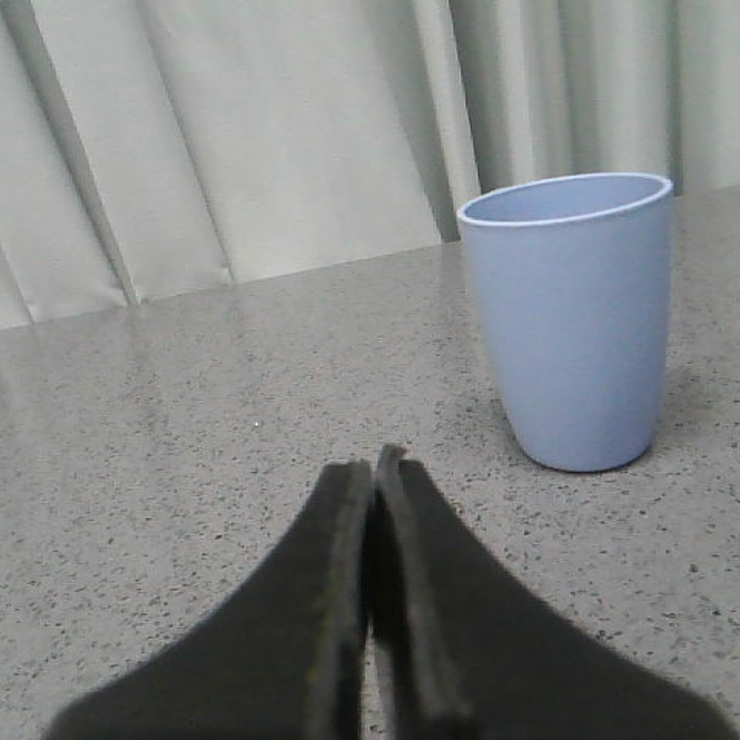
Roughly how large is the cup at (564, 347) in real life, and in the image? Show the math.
True span ≈ 12.0 cm
Opposite edges: (564, 178), (564, 469)
Span in pixels = 469 − 178 = 291 px
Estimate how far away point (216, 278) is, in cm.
68.5
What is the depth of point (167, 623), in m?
0.257
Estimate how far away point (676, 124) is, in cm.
70.7
